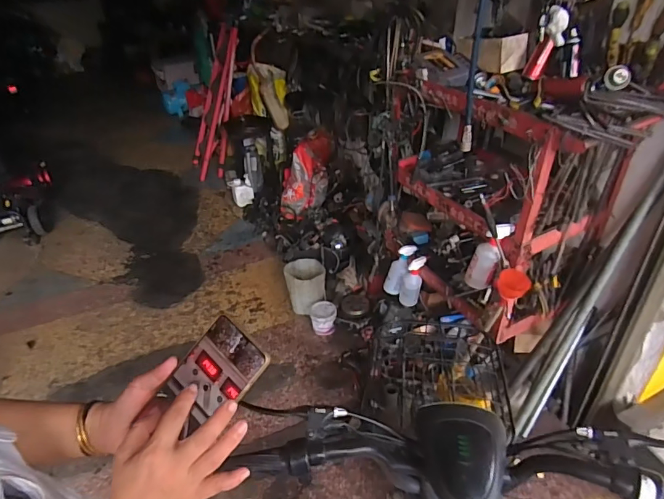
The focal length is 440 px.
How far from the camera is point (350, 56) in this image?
2.321 meters

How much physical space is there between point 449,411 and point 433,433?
6.0 cm

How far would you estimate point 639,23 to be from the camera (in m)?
1.123

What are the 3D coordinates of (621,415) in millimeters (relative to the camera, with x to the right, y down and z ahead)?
(861, 495, 1368)

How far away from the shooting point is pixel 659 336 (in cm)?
128.0

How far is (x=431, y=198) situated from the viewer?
4.909ft

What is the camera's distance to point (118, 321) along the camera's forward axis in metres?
1.984

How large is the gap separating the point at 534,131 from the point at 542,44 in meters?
0.371

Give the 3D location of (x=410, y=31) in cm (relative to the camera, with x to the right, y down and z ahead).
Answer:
(26.9, -75.0, 154.3)

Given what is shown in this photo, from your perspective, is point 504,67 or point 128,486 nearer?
point 128,486

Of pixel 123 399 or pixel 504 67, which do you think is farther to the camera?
pixel 504 67

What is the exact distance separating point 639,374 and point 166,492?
4.696 ft

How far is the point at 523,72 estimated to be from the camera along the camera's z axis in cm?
132.4

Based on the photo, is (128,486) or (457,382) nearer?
(128,486)

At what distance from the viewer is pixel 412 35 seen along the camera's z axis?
1547 mm

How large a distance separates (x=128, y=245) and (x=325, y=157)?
127.1cm

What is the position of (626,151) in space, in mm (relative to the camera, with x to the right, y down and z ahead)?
(760, -252, 1185)

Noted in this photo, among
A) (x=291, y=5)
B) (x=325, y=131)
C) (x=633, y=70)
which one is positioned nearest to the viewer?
(x=633, y=70)

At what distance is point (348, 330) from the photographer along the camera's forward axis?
1.895 m

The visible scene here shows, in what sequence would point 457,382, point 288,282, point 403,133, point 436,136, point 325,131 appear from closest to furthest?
point 457,382, point 403,133, point 436,136, point 288,282, point 325,131

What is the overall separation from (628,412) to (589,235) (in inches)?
21.47

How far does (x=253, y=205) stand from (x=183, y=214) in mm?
457

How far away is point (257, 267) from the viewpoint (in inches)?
90.95
